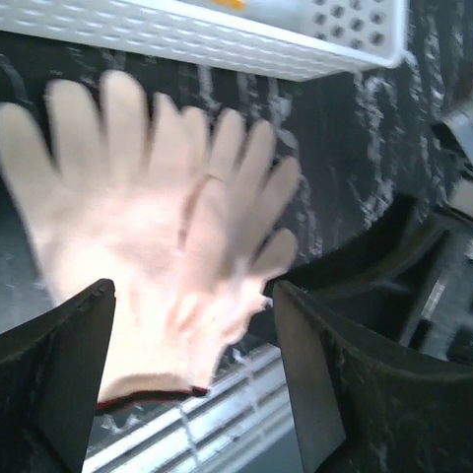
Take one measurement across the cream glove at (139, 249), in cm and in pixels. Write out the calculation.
True size ~ 20.7 cm
Edge pixels: (73, 83), (191, 377)
Size in the image = sqrt((191 - 73)**2 + (377 - 83)**2) = 317 px
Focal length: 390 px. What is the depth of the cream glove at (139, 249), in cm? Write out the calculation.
Depth = focal length * true size / size in the image = 390 * 20.7 / 317 = 25.5 cm
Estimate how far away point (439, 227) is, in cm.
17.8
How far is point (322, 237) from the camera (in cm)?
37.3
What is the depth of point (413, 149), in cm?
45.3
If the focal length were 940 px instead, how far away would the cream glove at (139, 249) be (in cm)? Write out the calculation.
Depth = focal length * true size / size in the image = 940 * 20.7 / 317 = 61.4 cm
